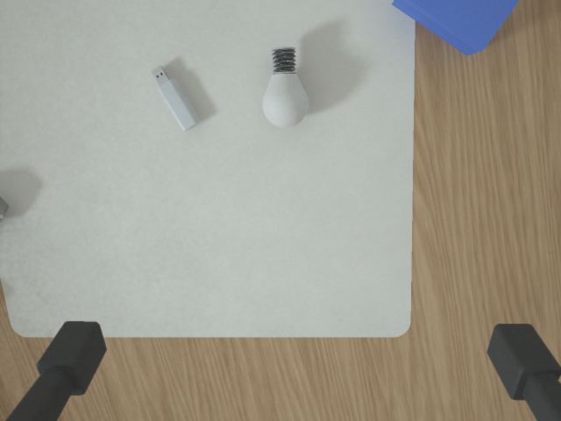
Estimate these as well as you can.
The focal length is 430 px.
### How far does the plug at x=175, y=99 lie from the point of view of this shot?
30.8 centimeters

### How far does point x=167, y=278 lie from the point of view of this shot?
35.4 centimeters

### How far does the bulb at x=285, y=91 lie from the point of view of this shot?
28.1 centimeters

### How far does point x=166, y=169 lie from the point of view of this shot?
33.2 centimeters

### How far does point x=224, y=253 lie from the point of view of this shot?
34.4 centimeters

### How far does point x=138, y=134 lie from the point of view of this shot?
32.8 centimeters

